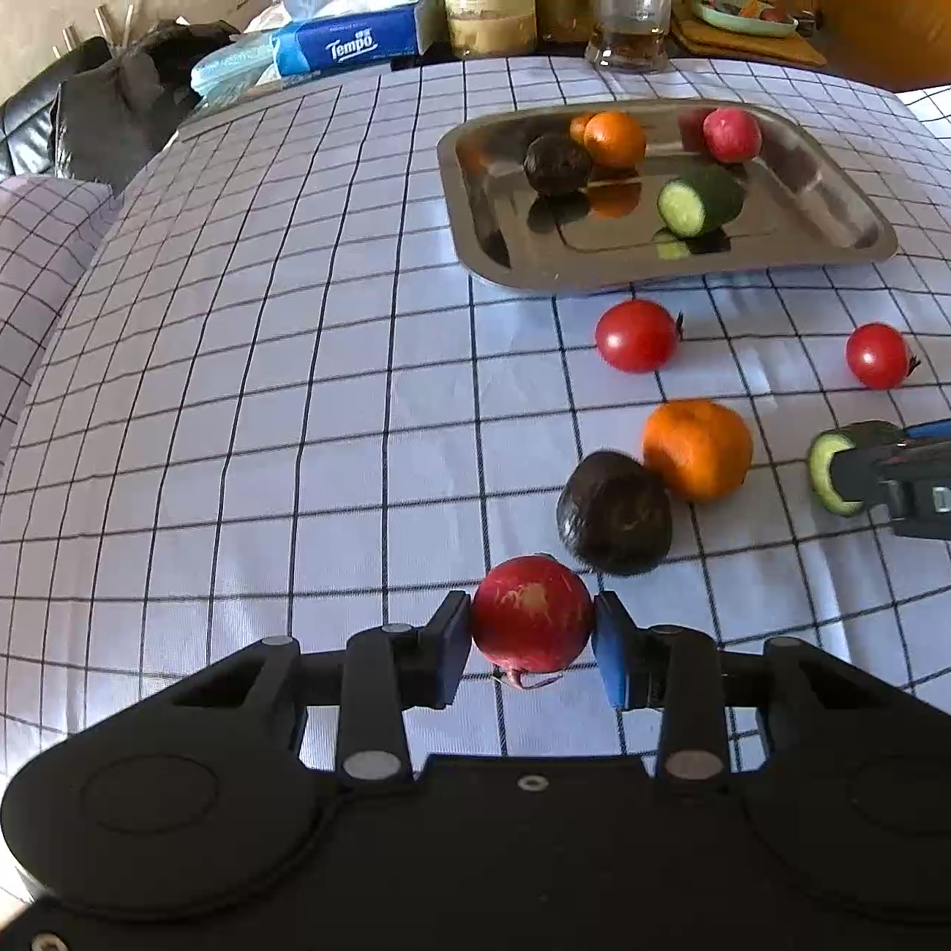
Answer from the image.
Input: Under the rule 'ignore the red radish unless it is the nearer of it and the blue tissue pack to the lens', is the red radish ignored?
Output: no
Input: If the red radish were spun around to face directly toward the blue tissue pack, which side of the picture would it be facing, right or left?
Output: left
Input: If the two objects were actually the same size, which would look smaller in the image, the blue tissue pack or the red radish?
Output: the blue tissue pack
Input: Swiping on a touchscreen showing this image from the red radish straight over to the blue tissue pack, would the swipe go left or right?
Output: left
